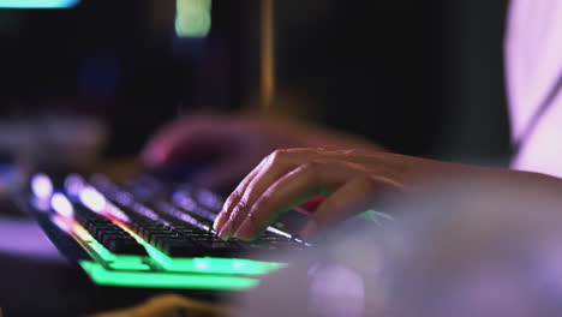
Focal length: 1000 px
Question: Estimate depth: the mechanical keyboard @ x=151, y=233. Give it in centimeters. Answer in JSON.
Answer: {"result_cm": 68}

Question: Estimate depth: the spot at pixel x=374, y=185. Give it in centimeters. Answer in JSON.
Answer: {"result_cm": 66}

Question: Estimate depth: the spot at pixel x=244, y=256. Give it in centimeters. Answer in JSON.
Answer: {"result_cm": 63}

